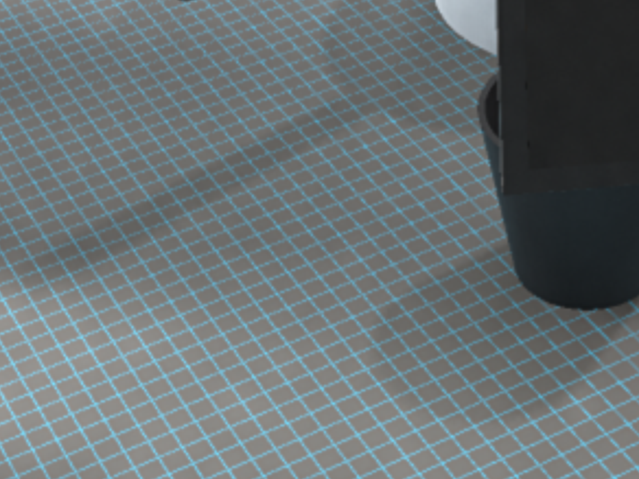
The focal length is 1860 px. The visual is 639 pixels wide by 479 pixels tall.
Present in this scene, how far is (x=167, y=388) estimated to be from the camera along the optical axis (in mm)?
781

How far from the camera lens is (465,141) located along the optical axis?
895 millimetres

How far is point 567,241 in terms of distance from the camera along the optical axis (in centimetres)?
76.4

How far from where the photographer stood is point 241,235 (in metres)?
0.854

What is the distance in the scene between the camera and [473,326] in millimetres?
793
